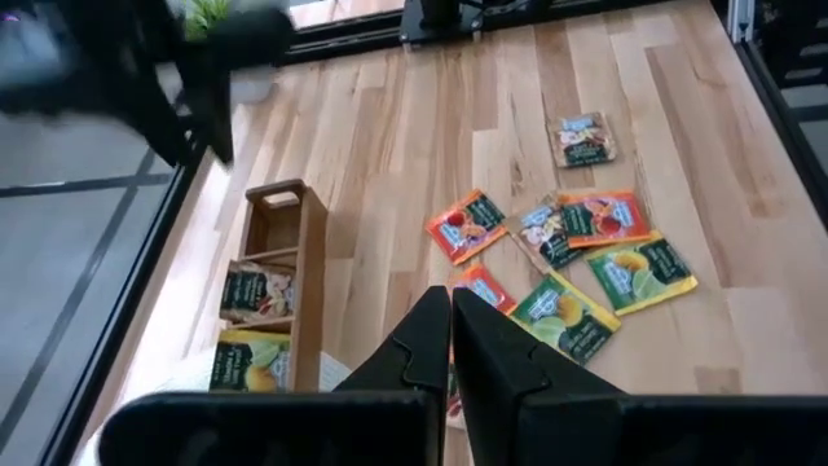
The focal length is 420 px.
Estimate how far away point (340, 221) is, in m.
0.503
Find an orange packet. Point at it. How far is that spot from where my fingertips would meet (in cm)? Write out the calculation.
Where the fingertips would meet: pixel (456, 310), depth ≈ 11.0 cm
Orange packet: pixel (467, 227), depth ≈ 45.3 cm
Ahead = object depth - fingertip depth = 45.3 - 11.0 = 34.3 cm
Right of the fingertips ≈ 4.4 cm
Down from the fingertips ≈ -2.9 cm
Straight-line distance = √(ahead² + right² + down²) = √(34.3² + 4.4² + (-2.9)²) = 34.7 cm
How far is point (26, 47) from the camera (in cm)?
19.7
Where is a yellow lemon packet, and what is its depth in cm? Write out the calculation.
Pixel: (559, 315)
Edge pixels: (530, 293), (601, 345)
Size in the image = √((601 - 530)² + (345 - 293)²) = 88 px
Physical size ≈ 7.5 cm
Depth = focal length × physical size / size in the image = 420 × 7.5 / 88 = 35.8 cm
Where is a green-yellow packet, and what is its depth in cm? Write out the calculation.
Pixel: (642, 272)
Edge pixels: (603, 286), (679, 257)
Size in the image = √((679 - 603)² + (286 - 257)²) = 81 px
Physical size ≈ 7.4 cm
Depth = focal length × physical size / size in the image = 420 × 7.4 / 81 = 38.4 cm
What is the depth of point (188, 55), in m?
0.254
